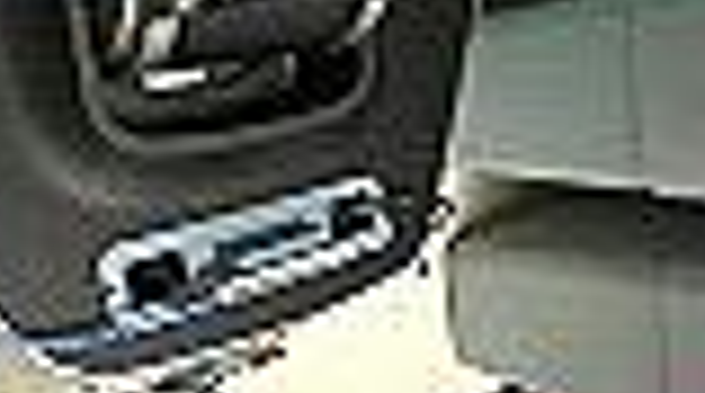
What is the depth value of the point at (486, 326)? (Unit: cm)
111.7

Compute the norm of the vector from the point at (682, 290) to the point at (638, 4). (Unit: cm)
30.4

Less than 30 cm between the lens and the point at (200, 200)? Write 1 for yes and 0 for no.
0

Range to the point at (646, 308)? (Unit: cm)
90.6

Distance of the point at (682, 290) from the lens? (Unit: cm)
87.4

